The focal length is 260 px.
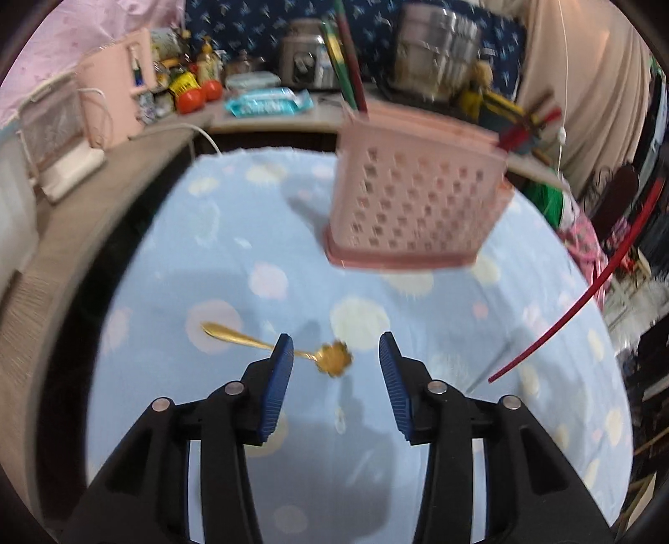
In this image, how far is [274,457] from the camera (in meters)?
0.140

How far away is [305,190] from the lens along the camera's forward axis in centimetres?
32.9

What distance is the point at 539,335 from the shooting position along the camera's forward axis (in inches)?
8.77

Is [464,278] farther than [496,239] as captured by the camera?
No

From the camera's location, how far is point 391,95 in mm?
617

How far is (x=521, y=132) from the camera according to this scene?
0.145 meters

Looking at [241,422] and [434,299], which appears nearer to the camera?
[241,422]

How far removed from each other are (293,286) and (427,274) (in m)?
0.140

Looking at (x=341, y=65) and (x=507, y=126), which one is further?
(x=507, y=126)

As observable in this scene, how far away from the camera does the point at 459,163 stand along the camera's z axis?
0.563 feet

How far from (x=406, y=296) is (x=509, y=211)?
0.327 metres

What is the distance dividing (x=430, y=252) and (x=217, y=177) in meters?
0.303

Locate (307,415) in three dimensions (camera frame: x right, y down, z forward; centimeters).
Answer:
(-2.0, 10.3, 16.3)

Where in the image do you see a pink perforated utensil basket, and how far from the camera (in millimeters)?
(412, 205), 205 millimeters

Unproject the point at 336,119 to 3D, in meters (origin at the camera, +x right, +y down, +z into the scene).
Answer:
(0.004, -0.340, 0.503)

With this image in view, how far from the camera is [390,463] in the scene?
145 millimetres

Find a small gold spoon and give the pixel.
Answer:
[272, 346]

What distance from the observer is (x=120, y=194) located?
0.776 feet

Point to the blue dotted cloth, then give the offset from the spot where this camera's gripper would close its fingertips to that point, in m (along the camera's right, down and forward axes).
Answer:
(234, 250), offset (-0.101, -0.055, 0.115)

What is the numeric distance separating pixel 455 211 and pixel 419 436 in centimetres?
20.2
